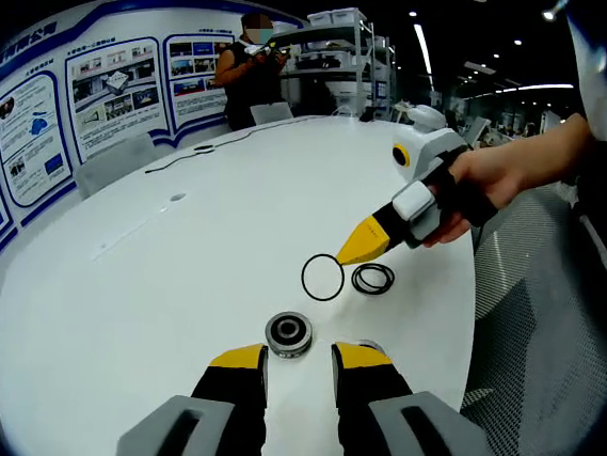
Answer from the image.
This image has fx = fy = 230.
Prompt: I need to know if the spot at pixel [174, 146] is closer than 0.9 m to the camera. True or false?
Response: false

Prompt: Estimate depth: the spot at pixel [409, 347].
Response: 0.178 m

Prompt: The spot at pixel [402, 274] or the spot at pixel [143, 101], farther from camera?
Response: the spot at pixel [143, 101]

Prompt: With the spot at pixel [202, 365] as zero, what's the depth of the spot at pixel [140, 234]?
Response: 0.193 m

